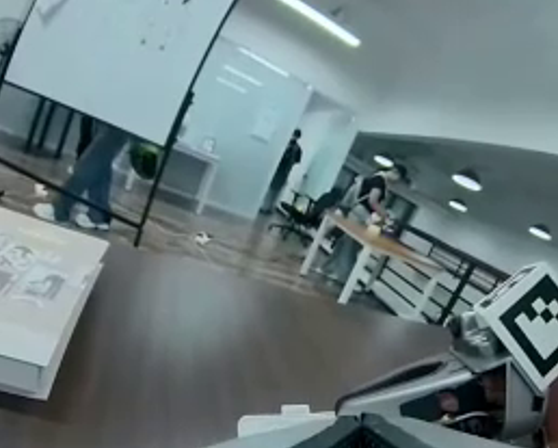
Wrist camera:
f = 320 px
> is the camera less than 0.4 metres away from the spot at pixel [357, 407]
Answer yes or no.
yes
> Estimate how far from the lens the spot at pixel [87, 57] is.
approx. 1.68 metres
> Of the spot at pixel [124, 1] and the spot at pixel [228, 89], which sits deeper in the scene?
the spot at pixel [228, 89]
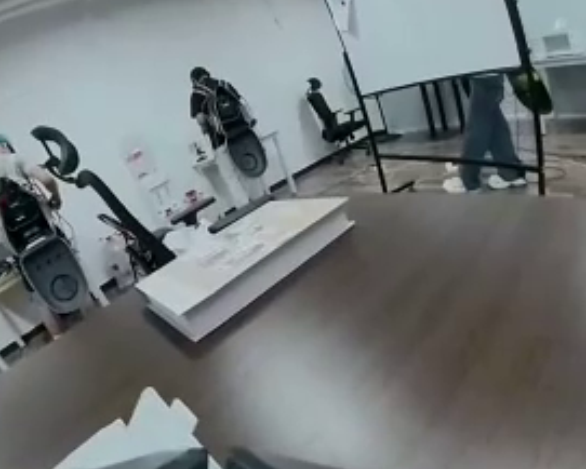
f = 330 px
> is the camera less than 0.2 metres away from the spot at pixel [137, 316]
Answer yes or no.
no
> Estimate how far from the lens the spot at pixel [269, 37] is.
approx. 4.27 metres
> Of the spot at pixel [111, 362] and the spot at pixel [437, 74], which sits deeper in the scene?
the spot at pixel [437, 74]
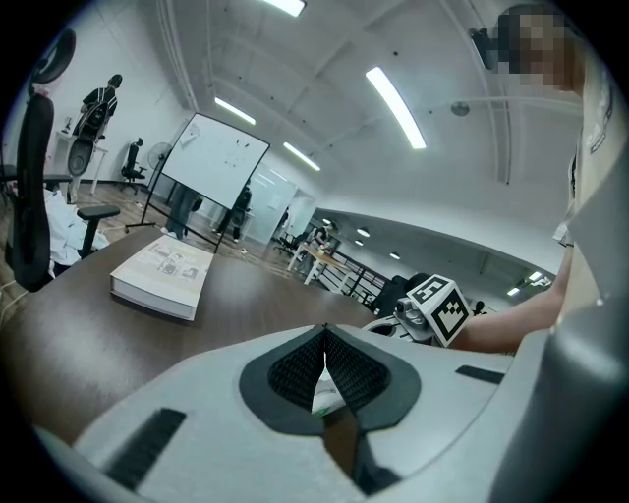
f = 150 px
> is the camera less than 8.6 metres away from the spot at pixel [320, 284]
Answer yes or no.
yes
> Estimate how far from the lens the spot at pixel [229, 139] is.
approx. 1.36 metres
> Of the spot at pixel [408, 350] and the spot at pixel [235, 140], which sits deeper in the scene?
the spot at pixel [235, 140]
